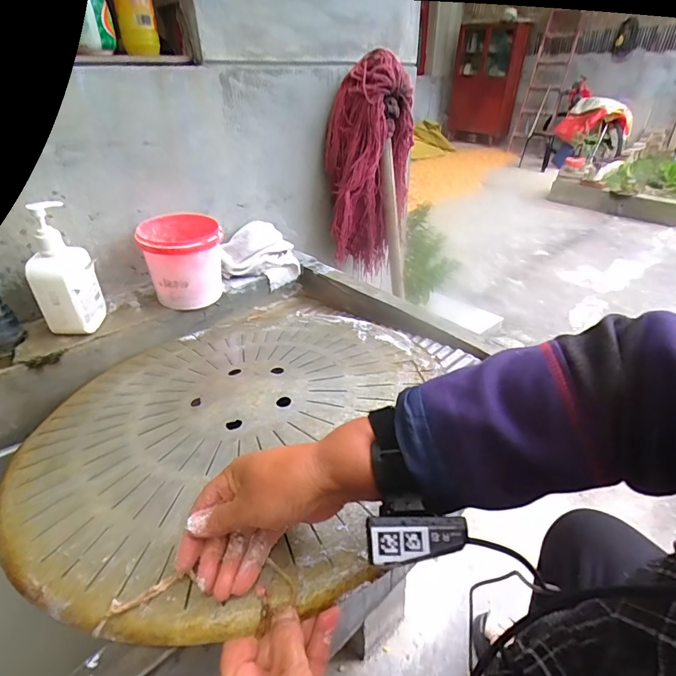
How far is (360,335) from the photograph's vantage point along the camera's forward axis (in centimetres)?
65.4

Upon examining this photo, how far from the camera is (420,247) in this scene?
5.981 ft

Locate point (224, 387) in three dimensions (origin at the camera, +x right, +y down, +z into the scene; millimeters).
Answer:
(-145, 64, 541)

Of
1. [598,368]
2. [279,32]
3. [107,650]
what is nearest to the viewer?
[598,368]

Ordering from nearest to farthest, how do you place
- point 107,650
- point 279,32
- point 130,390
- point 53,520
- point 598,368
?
point 598,368 < point 107,650 < point 53,520 < point 130,390 < point 279,32

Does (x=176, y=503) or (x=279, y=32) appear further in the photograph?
(x=279, y=32)

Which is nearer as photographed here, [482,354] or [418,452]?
[418,452]

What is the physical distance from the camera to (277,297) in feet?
2.87

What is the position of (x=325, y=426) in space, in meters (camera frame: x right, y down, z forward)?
(-0.014, 0.099, 0.471)

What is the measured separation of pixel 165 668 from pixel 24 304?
1.939ft

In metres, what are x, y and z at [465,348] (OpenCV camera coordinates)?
(0.192, 0.016, 0.636)

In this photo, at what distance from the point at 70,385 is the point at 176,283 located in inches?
8.92

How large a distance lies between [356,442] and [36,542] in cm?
30.6

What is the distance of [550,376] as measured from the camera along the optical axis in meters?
0.27

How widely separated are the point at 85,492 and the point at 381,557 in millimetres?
307

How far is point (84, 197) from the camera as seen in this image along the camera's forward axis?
2.183ft

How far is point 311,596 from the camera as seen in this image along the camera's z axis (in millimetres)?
327

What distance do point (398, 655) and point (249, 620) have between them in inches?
31.48

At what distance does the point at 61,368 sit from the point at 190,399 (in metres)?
0.26

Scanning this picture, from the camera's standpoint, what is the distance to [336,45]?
897 millimetres

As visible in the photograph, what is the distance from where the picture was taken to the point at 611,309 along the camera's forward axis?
7.187ft

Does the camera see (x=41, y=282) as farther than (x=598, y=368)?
Yes

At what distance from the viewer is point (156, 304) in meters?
0.74
